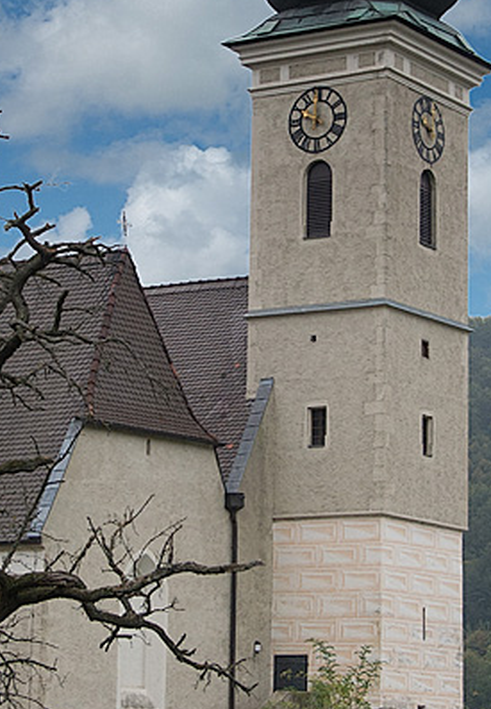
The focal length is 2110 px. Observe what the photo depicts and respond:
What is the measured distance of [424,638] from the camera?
35.7 metres

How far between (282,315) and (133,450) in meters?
5.07

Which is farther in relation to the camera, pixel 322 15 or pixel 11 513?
pixel 322 15

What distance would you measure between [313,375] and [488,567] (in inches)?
1062

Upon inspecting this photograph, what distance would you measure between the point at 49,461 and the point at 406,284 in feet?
56.1

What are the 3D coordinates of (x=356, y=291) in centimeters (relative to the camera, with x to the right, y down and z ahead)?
(189, -107, 3604)

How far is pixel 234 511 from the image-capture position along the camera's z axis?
35168mm

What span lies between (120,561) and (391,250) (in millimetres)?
7617

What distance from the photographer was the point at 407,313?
3624 centimetres

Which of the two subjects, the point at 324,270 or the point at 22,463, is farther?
the point at 324,270

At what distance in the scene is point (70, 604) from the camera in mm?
31370

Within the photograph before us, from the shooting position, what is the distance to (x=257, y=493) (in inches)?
1412

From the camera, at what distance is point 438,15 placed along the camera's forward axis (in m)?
38.9

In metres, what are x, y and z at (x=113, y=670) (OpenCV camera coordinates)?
(-1.98, 4.74, 32.13)

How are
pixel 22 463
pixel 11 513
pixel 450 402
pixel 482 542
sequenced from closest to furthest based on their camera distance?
pixel 22 463, pixel 11 513, pixel 450 402, pixel 482 542

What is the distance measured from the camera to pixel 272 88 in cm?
3787

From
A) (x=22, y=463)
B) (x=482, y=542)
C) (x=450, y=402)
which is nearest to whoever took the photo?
(x=22, y=463)

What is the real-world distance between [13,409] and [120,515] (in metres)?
2.43

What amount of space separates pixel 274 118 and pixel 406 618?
9206 millimetres

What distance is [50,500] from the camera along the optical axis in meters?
31.0

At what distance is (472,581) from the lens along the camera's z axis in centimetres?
6177

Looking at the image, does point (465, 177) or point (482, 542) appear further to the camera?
point (482, 542)

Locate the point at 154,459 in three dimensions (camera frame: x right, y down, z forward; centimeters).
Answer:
(-142, 164, 3325)
